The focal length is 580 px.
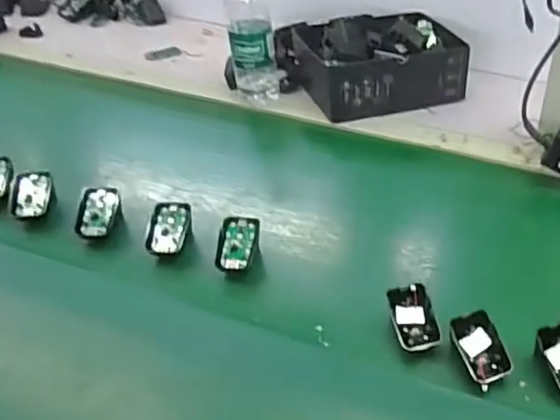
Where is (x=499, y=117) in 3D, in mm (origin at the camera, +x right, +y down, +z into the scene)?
(357, -150, 904)

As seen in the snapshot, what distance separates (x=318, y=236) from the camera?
72.6cm

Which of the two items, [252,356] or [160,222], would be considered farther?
[160,222]

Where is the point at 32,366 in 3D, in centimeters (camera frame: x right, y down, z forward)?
(-22.9, 15.3, 59.5)

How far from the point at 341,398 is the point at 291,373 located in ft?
0.187

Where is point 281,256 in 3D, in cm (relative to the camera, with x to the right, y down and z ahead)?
(0.6, 5.7, 70.0)

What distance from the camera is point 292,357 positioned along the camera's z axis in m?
0.578

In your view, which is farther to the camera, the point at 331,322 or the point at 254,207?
the point at 254,207

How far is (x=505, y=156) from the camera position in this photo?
2.658 ft

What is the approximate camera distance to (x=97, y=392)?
1.820 feet

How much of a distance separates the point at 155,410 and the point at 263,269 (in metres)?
0.212

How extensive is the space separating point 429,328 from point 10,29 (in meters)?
1.108

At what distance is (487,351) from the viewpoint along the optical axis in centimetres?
52.2

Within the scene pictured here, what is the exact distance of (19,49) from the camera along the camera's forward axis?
1249mm

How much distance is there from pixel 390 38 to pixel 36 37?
0.725 metres

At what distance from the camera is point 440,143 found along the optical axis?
85.0 cm

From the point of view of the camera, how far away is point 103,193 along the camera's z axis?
0.779m

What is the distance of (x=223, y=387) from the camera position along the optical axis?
55.2 cm

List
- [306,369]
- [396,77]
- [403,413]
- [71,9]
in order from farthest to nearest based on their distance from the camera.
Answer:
[71,9], [396,77], [306,369], [403,413]

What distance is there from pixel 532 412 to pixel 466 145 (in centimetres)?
45.9

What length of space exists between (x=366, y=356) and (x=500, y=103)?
1.793ft

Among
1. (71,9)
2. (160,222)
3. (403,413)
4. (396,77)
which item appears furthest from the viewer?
(71,9)

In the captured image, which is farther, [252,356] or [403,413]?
[252,356]
